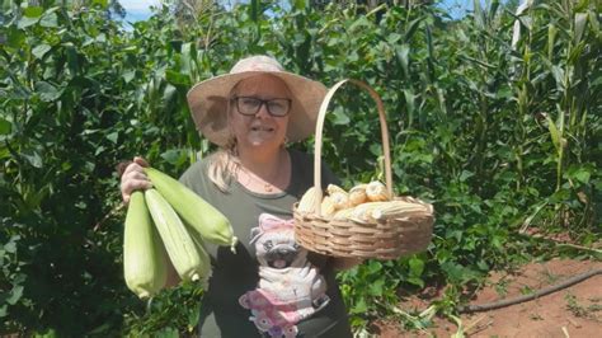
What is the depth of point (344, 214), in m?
2.023
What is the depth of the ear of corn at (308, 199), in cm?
206.4
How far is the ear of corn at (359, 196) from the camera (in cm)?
216.6
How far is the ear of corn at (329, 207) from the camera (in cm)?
210.4
